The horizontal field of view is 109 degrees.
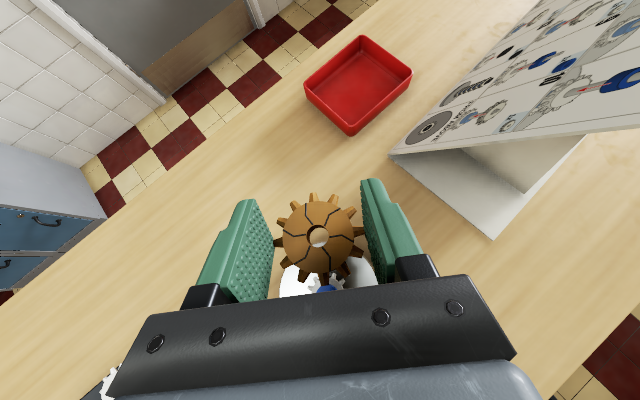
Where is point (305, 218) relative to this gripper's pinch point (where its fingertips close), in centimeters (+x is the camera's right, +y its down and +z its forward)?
(-0.5, 0.2, 0.6)

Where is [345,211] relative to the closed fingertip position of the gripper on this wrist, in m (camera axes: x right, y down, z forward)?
(0.019, -0.002, 0.007)

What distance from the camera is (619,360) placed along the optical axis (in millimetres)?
928

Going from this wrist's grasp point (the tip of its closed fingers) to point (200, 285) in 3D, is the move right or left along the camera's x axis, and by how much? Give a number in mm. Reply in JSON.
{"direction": "left", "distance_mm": 39}

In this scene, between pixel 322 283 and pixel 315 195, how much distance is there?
5.2 centimetres

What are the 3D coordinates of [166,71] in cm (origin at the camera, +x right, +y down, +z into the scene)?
(-93.5, -78.2, 139.1)

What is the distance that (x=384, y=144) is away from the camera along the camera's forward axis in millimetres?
373

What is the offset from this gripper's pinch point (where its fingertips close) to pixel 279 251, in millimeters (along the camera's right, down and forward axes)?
(-58, 70, 220)

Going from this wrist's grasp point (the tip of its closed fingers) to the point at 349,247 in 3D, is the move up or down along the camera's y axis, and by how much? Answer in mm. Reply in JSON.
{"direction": "down", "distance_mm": 18}

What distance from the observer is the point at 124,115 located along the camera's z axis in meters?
1.414

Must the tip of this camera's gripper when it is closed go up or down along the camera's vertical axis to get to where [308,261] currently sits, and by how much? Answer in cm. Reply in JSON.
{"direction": "down", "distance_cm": 2.6}

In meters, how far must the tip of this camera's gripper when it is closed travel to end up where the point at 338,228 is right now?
0.017

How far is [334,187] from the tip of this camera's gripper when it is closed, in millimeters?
237

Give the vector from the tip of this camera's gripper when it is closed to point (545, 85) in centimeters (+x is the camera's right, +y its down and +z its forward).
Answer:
(20.4, -11.0, 7.2)

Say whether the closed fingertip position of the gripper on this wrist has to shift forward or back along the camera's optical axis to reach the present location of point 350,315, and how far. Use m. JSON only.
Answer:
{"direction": "back", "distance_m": 0.072}

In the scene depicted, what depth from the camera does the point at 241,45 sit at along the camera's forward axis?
155.6 cm

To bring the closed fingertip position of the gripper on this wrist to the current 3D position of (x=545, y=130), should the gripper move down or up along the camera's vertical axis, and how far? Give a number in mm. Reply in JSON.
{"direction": "up", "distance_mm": 58}

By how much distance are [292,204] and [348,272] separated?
0.053 meters

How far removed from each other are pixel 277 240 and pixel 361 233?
5.1 cm

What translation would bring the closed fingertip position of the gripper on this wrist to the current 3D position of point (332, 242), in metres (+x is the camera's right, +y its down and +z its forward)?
(0.011, 0.016, 0.000)
